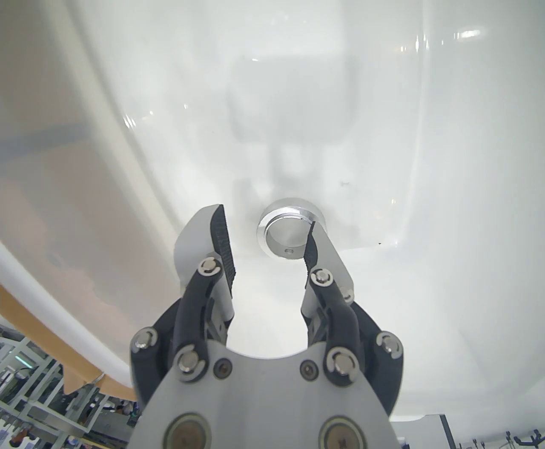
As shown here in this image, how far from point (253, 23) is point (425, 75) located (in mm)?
93

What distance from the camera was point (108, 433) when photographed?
99.10 inches

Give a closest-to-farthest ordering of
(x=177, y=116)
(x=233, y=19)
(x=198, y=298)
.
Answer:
(x=198, y=298) < (x=233, y=19) < (x=177, y=116)

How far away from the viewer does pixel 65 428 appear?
222.3cm

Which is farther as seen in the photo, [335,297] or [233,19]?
[233,19]

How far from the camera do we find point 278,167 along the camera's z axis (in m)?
0.134

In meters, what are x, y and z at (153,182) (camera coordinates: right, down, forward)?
(-0.083, -0.033, 0.147)

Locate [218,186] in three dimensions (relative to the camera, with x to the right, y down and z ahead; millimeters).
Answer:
(-33, -29, 145)

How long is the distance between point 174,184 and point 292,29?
0.116m

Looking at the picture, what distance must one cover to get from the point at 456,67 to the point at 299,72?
82mm

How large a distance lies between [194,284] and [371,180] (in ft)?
0.405

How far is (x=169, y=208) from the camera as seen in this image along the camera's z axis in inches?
6.24

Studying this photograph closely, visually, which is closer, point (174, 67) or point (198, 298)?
point (198, 298)

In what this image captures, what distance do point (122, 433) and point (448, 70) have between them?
4.320 metres

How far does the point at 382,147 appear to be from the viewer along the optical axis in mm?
121

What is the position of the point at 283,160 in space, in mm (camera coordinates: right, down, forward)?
(12, -44, 131)

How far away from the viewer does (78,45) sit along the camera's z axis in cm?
10.1

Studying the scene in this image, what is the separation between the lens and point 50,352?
254 mm

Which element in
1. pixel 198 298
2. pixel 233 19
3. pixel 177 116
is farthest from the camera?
pixel 177 116

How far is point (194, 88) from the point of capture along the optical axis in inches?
4.44

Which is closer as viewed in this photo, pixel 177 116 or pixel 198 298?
pixel 198 298

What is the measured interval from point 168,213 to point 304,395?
15.0cm

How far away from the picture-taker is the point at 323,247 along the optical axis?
0.099 metres
